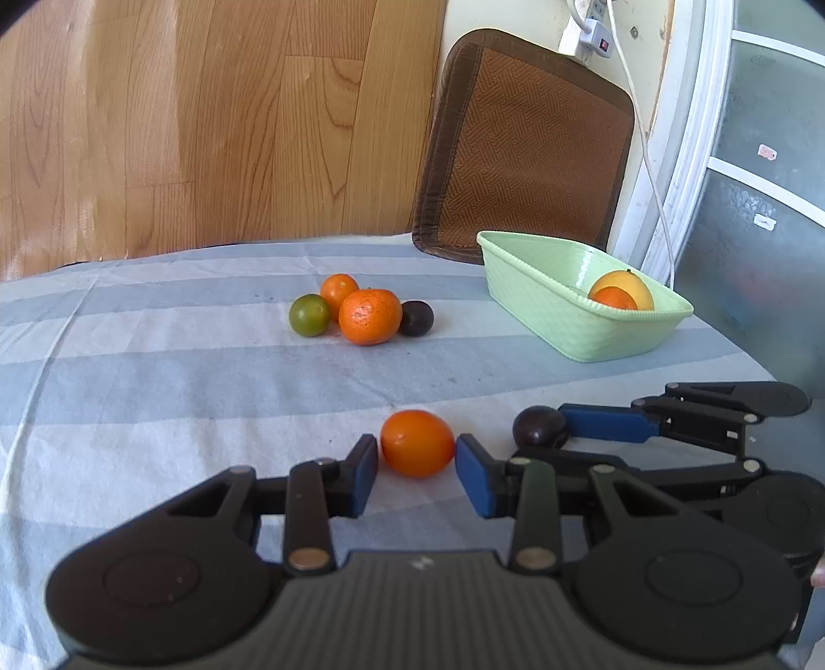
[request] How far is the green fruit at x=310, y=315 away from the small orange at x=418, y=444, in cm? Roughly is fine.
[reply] roughly 12 cm
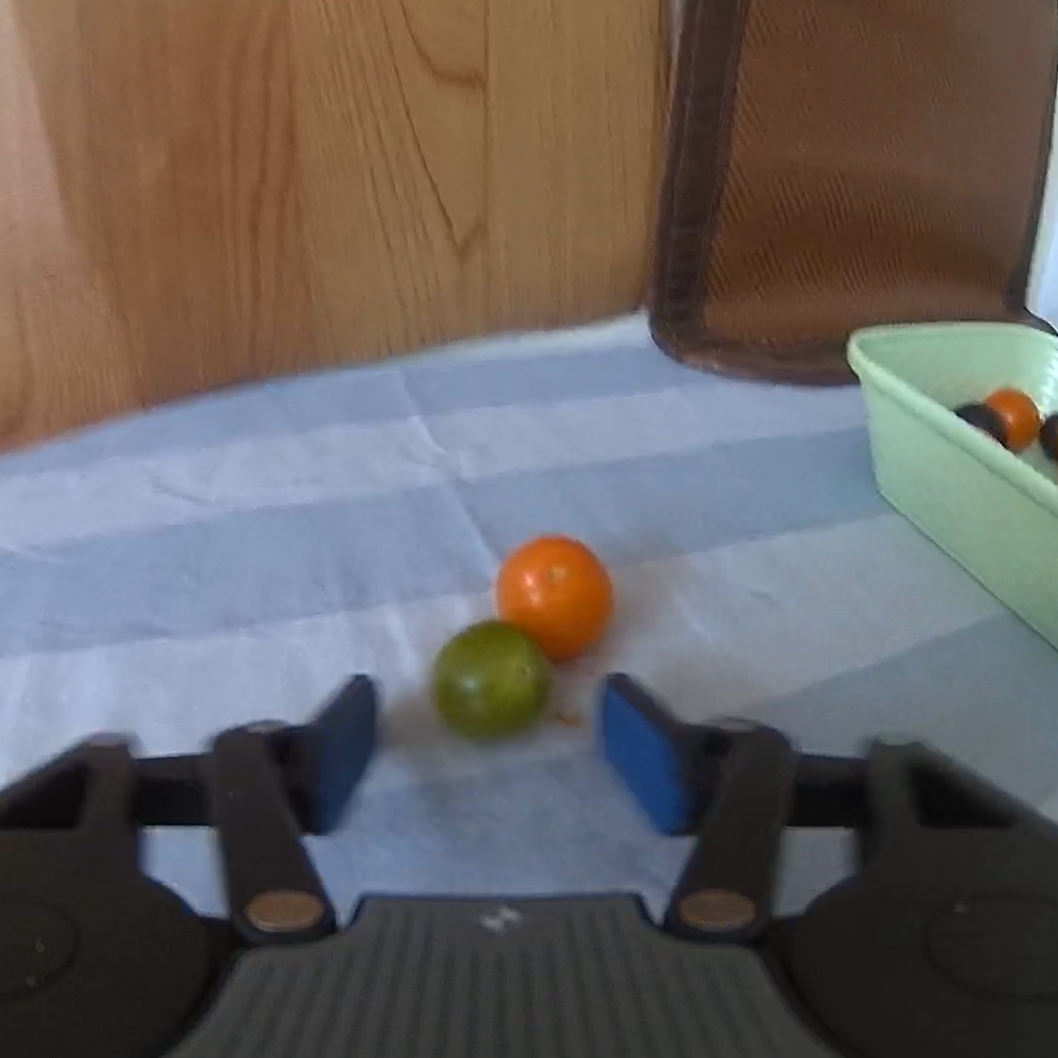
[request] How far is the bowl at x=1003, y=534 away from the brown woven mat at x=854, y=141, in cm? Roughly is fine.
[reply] roughly 28 cm
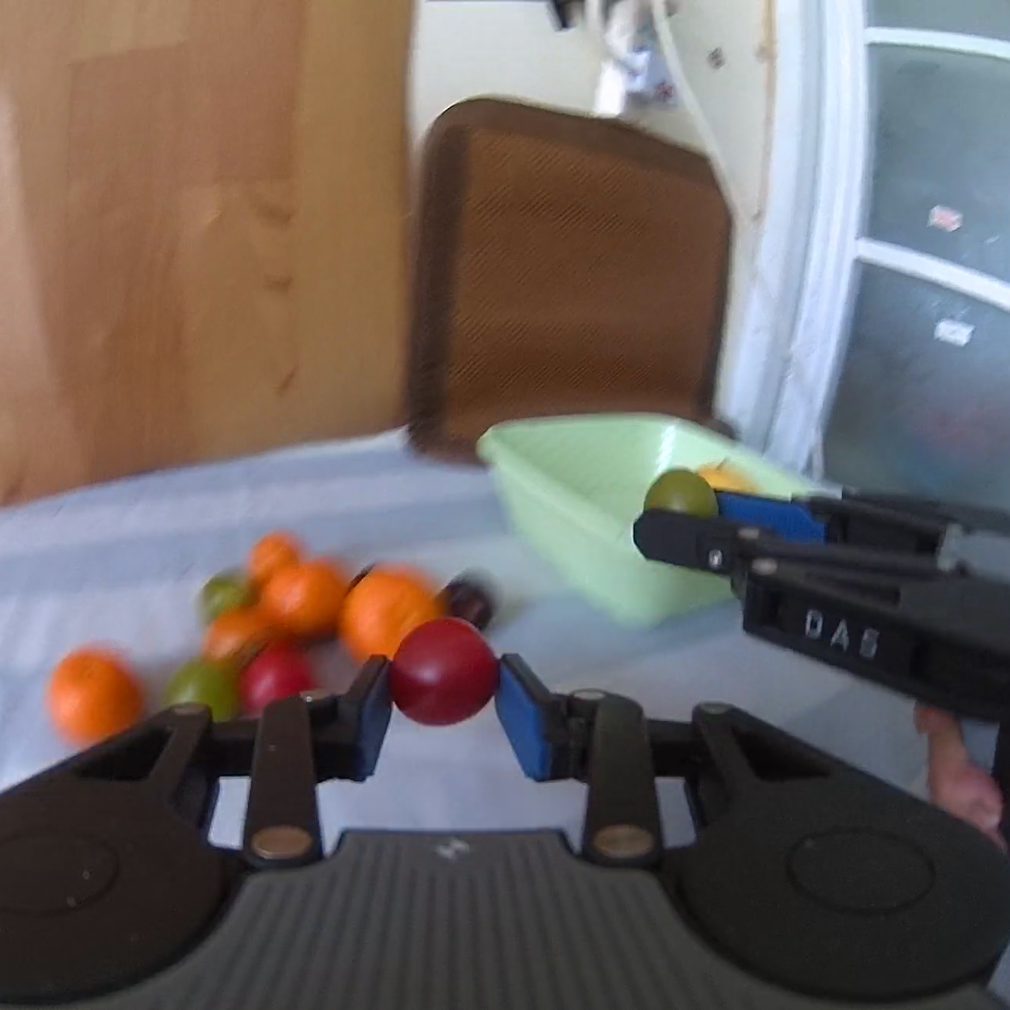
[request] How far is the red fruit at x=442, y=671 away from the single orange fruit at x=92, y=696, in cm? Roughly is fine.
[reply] roughly 13 cm
